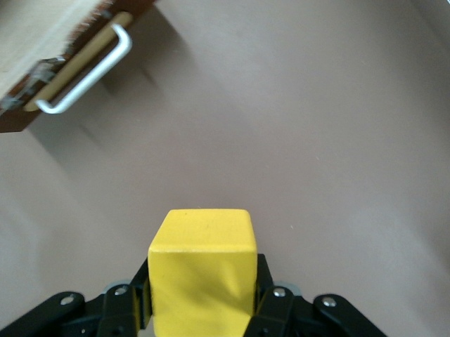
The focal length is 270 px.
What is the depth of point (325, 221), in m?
0.54
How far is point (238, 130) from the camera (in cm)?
52.6
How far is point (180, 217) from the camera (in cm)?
15.4
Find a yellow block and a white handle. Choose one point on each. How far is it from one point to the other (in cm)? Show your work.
Yellow block: at (202, 250), depth ≈ 12.0 cm
White handle: at (122, 49), depth ≈ 37.9 cm
Offset across the image ≈ 24.5 cm
Depth offset = 37.9 − 12.0 = 25.9 cm
Total distance = √(offset across the image² + depth offset²) = √(24.5² + 25.9²) = 35.7 cm
